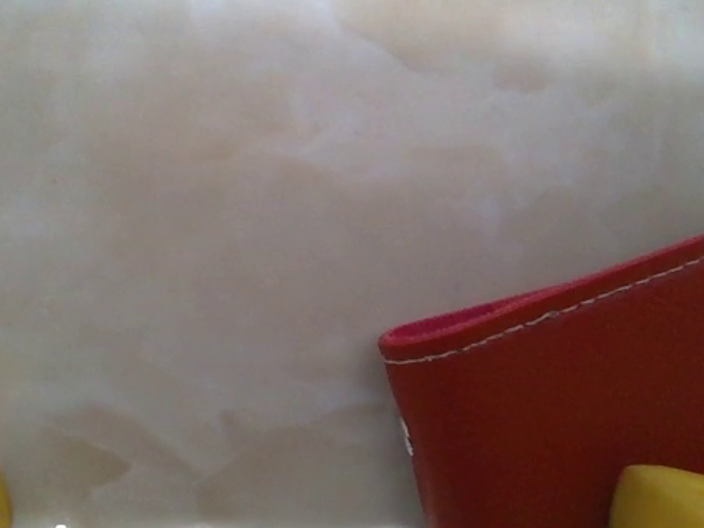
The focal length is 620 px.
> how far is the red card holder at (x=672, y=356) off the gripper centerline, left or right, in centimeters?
5.4cm right to line up with the red card holder at (x=672, y=356).
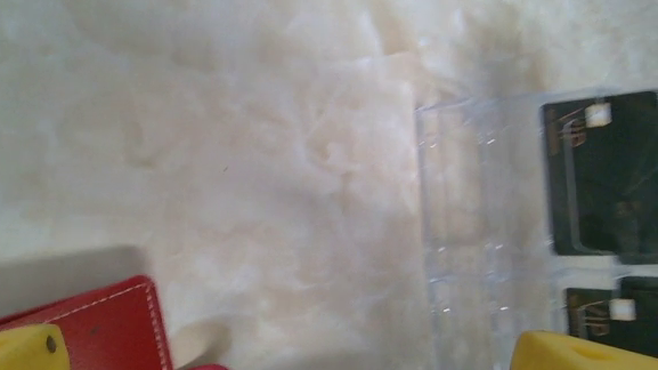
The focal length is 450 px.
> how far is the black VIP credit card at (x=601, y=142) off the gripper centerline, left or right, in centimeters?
16.8cm right to line up with the black VIP credit card at (x=601, y=142).
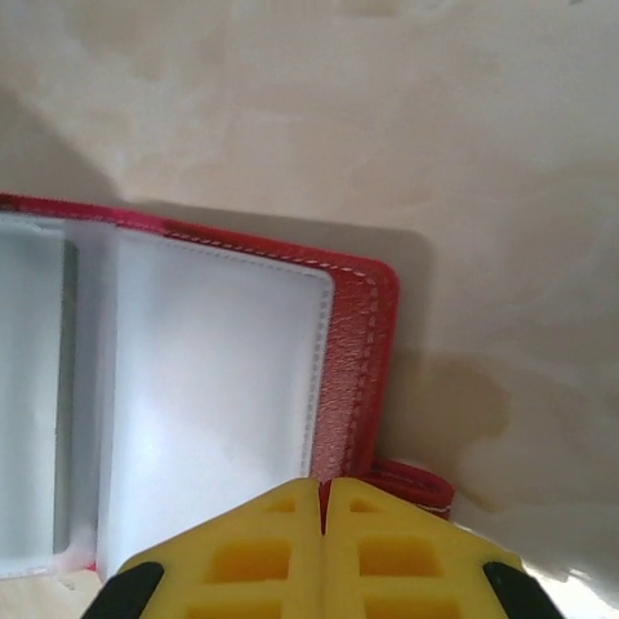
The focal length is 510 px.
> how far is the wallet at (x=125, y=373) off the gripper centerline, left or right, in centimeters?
5.0cm left to line up with the wallet at (x=125, y=373).
